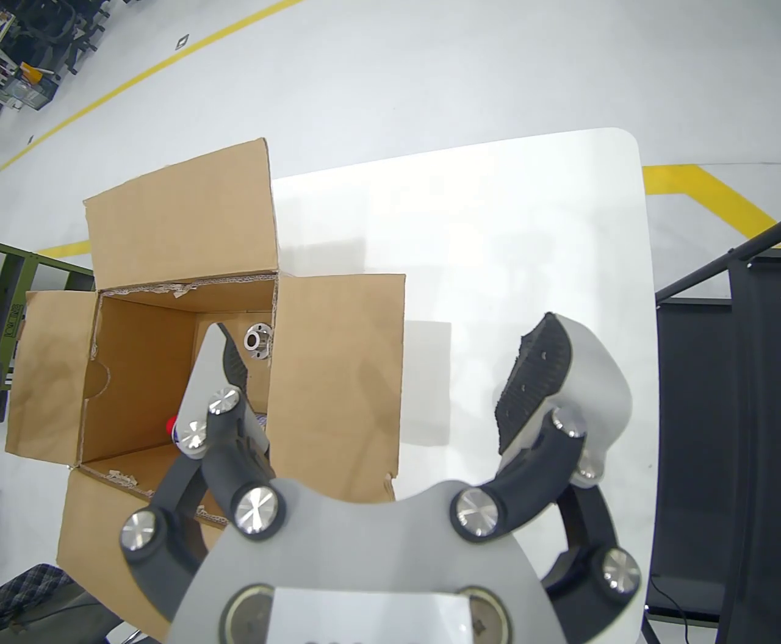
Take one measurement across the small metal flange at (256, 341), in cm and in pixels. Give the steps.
Real size ≈ 5.4 cm
Endpoints: (254, 358), (259, 322)
Size in pixels = √((259 - 254)² + (358 - 322)²) = 36 px
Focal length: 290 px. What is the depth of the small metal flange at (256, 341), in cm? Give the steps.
Distance = focal length × real size / size in pixels = 290 × 5.4 / 36 = 43.5 cm
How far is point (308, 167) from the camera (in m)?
1.306
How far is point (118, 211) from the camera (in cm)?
34.0
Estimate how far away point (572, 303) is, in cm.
32.0
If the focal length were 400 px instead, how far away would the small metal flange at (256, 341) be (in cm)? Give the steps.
Distance = focal length × real size / size in pixels = 400 × 5.4 / 36 = 60.0 cm
